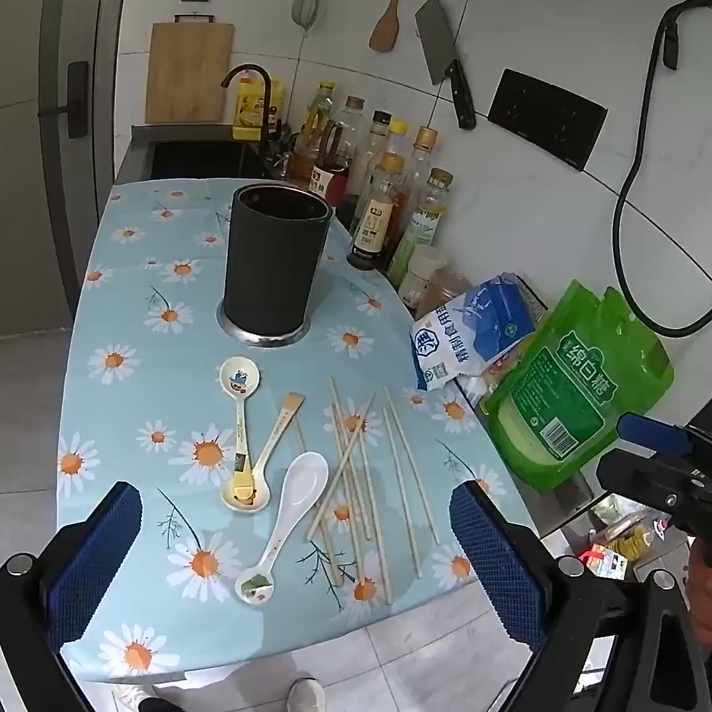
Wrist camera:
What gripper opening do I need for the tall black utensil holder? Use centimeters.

9.6 cm

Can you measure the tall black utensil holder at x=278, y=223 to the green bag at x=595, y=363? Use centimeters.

34.9 cm

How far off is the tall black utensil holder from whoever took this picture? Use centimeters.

34.3 cm

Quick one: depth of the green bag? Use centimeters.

30.4 cm

